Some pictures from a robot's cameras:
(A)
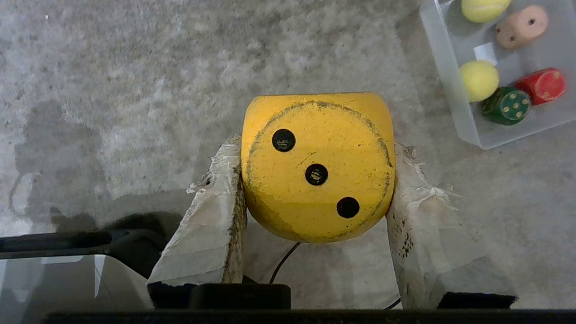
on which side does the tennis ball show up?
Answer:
Right.
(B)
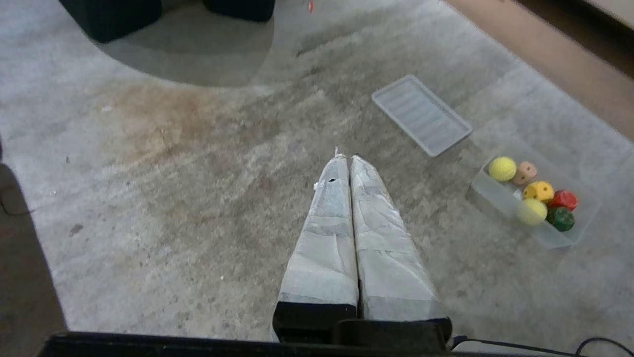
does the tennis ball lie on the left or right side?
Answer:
Right.
